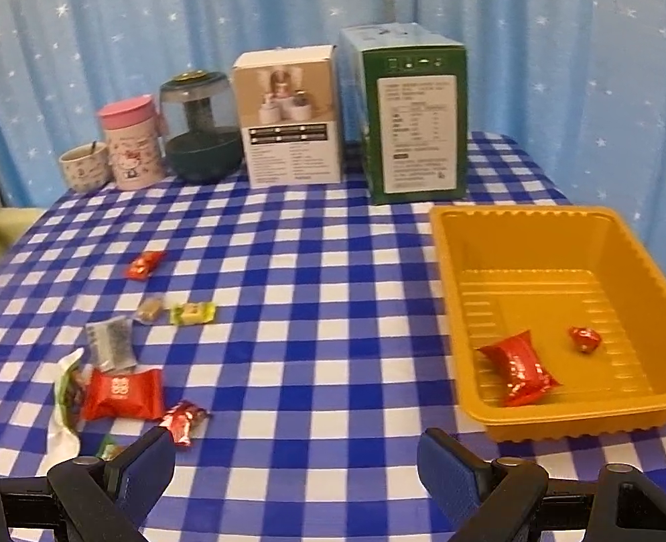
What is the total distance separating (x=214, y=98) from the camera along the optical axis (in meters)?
0.70

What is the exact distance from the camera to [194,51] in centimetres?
92.3

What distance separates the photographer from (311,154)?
0.69m

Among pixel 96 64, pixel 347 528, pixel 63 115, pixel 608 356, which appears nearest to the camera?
pixel 347 528

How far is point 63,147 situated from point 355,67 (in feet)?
3.09

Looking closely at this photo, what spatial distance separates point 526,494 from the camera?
0.252ft

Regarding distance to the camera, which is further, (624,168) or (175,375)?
(624,168)

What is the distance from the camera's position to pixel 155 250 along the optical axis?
58.8cm

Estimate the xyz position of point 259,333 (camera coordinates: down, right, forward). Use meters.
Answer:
(0.057, -0.068, 0.459)

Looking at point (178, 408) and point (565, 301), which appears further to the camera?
point (565, 301)

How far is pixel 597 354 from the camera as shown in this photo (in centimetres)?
40.0

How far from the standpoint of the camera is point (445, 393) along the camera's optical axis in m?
0.38

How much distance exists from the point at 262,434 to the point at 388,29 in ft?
1.83

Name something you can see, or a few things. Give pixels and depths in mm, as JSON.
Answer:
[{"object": "small red candy", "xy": [584, 339], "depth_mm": 392}, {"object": "red packet", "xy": [517, 367], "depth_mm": 361}]

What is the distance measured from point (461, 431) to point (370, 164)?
0.36m

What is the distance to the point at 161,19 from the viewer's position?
0.90m

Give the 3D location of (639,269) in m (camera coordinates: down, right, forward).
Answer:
(-0.007, 0.289, 0.409)

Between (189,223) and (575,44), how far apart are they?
0.71 metres
